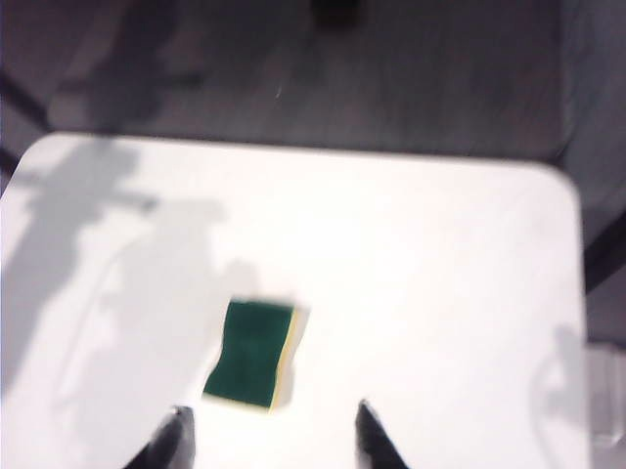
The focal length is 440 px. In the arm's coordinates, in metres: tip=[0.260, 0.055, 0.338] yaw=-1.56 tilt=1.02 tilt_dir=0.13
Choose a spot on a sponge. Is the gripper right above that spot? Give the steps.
Sponge: at (252, 354)
Going straight down, the gripper lands at: (385, 443)
Error right in the image ≈ -0.125 m
Error up in the image ≈ 0.076 m
Image right, in the arm's axes = (cos(yaw), sin(yaw)) = (cos(-1.56), sin(-1.56)) = (0.011, -1.000)
Image up, in the arm's axes = (-sin(yaw), cos(yaw)) = (1.000, 0.011)
Move = error right × image right + error up × image up = -0.125 × (0.011, -1.000) + 0.076 × (1.000, 0.011) = (0.075, 0.126) m
Goal = tip + move = (0.260, 0.055) + (0.075, 0.126) = (0.335, 0.181) m
Length of the move = √(0.075² + 0.126²) = 0.147 m
Lined up (within 0.02 m)? 0.147 ≥ 0.02, so no
